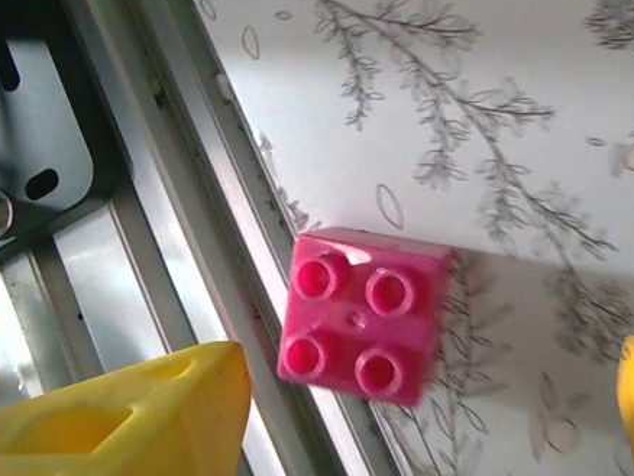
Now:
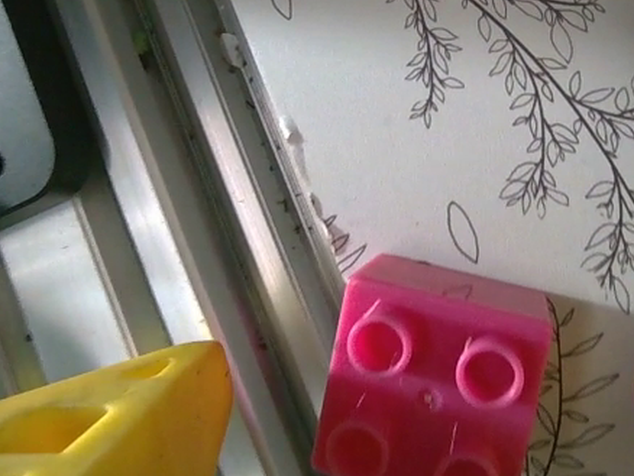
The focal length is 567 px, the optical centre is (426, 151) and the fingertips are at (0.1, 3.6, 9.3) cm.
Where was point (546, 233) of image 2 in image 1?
[450, 202]
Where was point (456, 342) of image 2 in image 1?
[368, 272]
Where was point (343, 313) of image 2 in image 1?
[293, 260]
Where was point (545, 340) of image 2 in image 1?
[432, 269]
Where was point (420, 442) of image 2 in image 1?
[347, 347]
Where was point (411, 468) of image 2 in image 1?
[342, 367]
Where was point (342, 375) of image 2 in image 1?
[292, 303]
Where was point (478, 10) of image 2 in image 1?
[390, 42]
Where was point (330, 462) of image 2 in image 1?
[286, 368]
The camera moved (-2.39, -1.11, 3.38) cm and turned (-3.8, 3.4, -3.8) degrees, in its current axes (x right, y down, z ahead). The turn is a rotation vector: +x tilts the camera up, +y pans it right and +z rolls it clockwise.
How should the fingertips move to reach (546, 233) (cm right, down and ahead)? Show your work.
Same point in image 1: (450, 202)
Lens distortion: small
Without the rotation = (450, 202) rotated by (3.8, -3.4, 3.8) degrees = (414, 165)
Shift in x = 414 - 546 = -132 px
Pixels from centre = 414 - 426 = -12 px
Depth = (focal length · move right - pixels from centre · move ahead) / shift = (567 · (-2.39) - (-12) · 3.38) / (-132) = (-1355.13 - (-40.56)) / (-132) = -1314.57 / (-132) = 10.0 cm
Right of the camera = (x - centre x) · depth / focal length = (546 - 426) · 10.0 / 567 = 2.1 cm
Down from the camera = (y - centre y) · depth / focal length = (233 - 151) · 10.0 / 567 = 1.4 cm
From the fingertips = (right, down, depth) - fingertips = (2.1, 1.4, 10.0) - (0.1, 3.6, 9.3) = (2.0, -2.2, 0.7) cm
Is that point where the fingertips would close? maybe
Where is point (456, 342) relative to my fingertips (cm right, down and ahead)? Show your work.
Same point in image 1: (368, 272)
Lens distortion: small
Without the rotation = (368, 272) rotated by (3.8, -3.4, 3.8) degrees = (328, 229)
Shift in x = 328 - 456 = -128 px
Pixels from centre = 328 - 426 = -98 px
Depth = (focal length · move right - pixels from centre · move ahead) / shift = (567 · (-2.39) - (-98) · 3.38) / (-128) = (-1355.13 - (-331.24)) / (-128) = -1023.89 / (-128) = 8.0 cm
Right of the camera = (x - centre x) · depth / focal length = (456 - 426) · 8.0 / 567 = 0.4 cm
Down from the camera = (y - centre y) · depth / focal length = (342 - 151) · 8.0 / 567 = 2.7 cm
From the fingertips = (right, down, depth) - fingertips = (0.4, 2.7, 8.0) - (0.1, 3.6, 9.3) = (0.3, -0.9, -1.3) cm
Is that point where the fingertips would close? maybe
